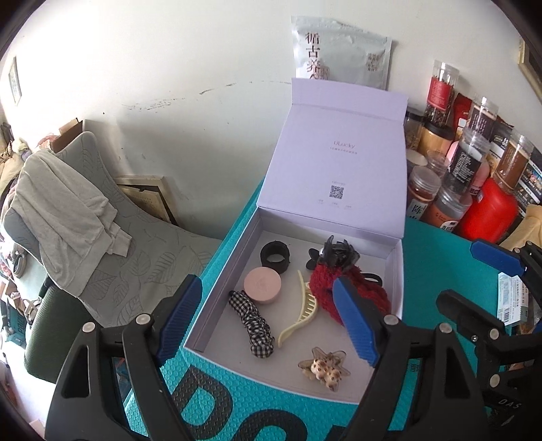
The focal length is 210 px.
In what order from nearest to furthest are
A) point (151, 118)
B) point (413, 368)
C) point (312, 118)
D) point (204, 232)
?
point (413, 368) < point (312, 118) < point (151, 118) < point (204, 232)

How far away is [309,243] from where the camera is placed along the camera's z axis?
0.340 m

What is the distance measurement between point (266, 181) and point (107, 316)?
2.186 feet

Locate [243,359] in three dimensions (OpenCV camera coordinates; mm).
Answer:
(-31, 181, 228)

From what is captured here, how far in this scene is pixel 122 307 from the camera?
20.86 inches

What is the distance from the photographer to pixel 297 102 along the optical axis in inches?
14.76

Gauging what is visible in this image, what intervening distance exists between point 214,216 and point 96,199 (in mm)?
455

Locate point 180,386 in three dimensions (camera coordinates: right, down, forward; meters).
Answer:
(-0.118, 0.226, 0.198)

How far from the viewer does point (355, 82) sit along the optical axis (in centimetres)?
33.1

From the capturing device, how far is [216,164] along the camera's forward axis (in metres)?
0.602

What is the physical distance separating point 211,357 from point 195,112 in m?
0.547

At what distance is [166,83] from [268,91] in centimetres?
28.2

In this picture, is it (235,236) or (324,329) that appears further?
(235,236)

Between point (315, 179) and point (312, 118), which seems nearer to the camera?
point (315, 179)

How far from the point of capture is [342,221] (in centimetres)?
28.9

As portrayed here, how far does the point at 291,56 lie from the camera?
340 mm

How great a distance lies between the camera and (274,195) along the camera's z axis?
0.324 meters
